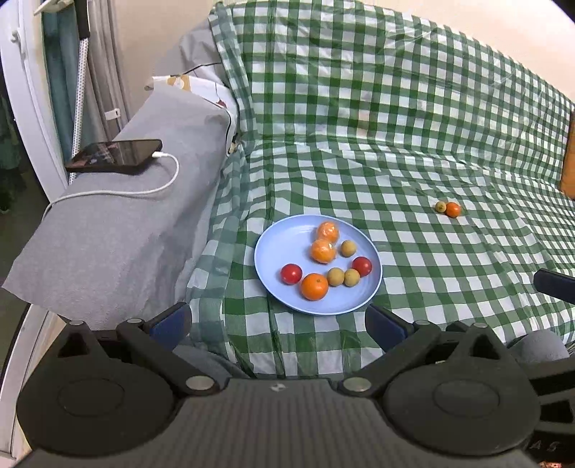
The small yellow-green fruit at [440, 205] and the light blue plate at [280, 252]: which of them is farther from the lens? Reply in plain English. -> The more distant is the small yellow-green fruit.
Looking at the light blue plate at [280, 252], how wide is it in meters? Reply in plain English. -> I'd put it at 0.20 metres.
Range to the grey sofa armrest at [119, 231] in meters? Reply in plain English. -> I'd say 0.26 metres.
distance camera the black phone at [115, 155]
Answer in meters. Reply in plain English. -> Approximately 0.32 metres.
